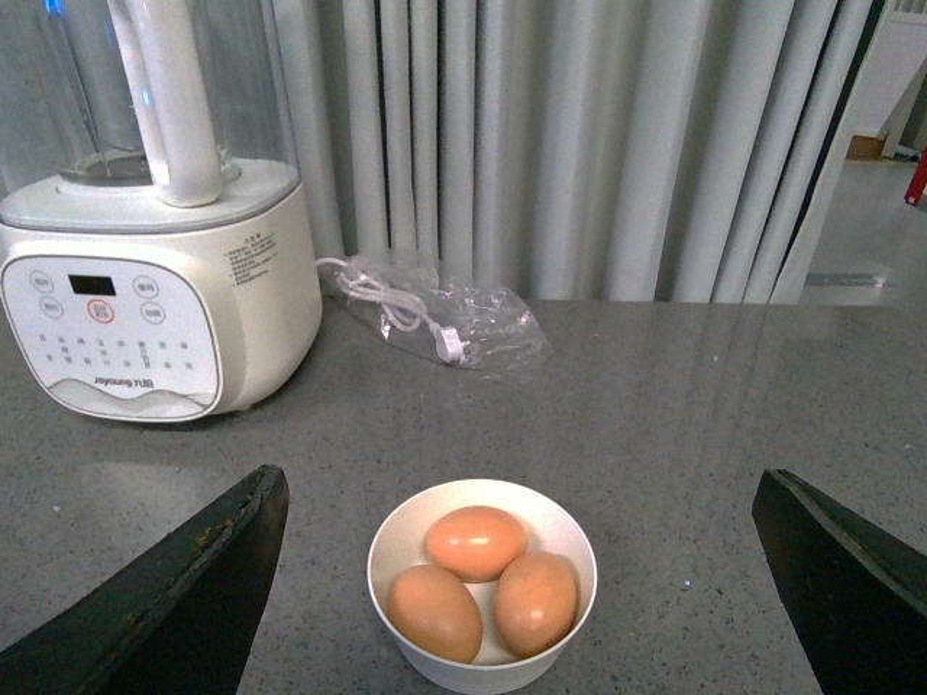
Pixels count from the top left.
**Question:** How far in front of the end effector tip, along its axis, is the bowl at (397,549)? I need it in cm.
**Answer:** 14.5 cm

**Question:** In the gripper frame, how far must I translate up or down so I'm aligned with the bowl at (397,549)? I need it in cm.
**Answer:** down: 18.2 cm

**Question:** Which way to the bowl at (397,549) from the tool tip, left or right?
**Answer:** left

